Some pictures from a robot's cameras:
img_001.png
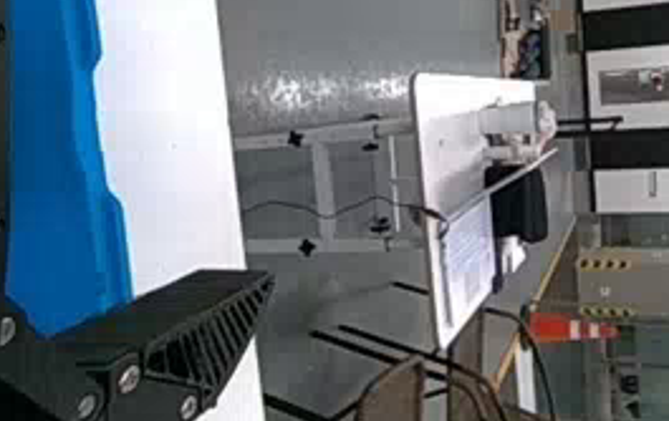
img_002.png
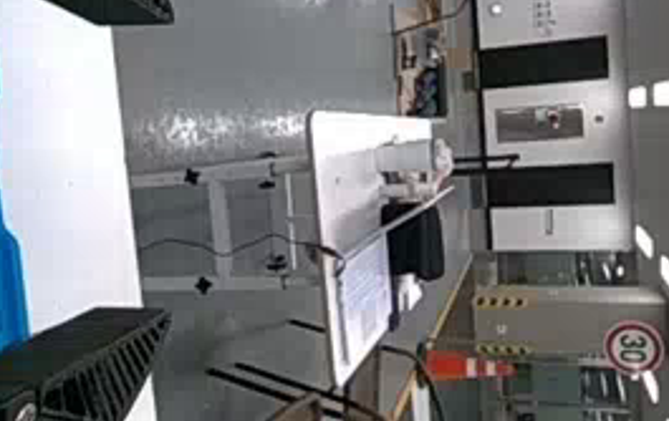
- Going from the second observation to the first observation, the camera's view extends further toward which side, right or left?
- left
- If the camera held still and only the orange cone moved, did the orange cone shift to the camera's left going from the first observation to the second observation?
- yes
